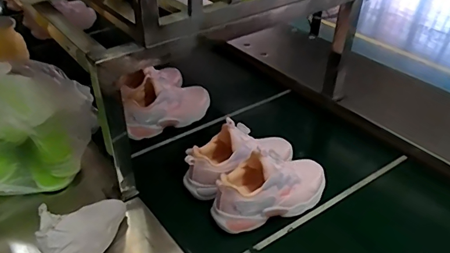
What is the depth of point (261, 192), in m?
0.634
